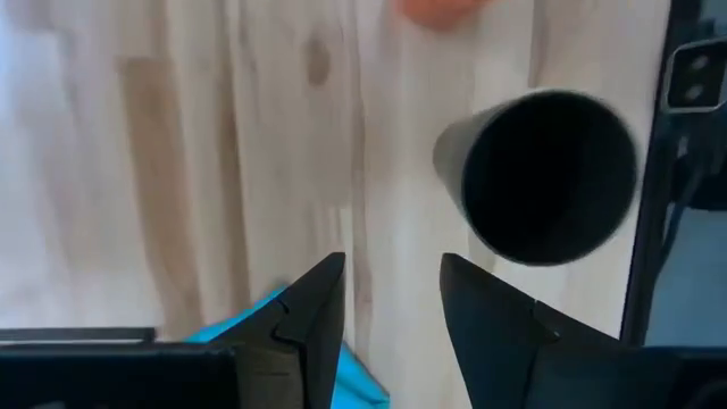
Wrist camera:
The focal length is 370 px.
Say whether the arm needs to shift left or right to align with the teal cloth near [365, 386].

left

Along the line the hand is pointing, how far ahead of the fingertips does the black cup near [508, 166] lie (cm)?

17.6

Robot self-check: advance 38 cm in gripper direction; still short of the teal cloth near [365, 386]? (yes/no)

No.

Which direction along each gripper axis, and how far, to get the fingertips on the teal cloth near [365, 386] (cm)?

left: 1.2, down: 20.4, forward: 15.4

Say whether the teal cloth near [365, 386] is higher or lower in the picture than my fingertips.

Lower.

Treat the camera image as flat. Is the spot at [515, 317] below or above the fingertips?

Below.

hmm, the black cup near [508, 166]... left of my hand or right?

right

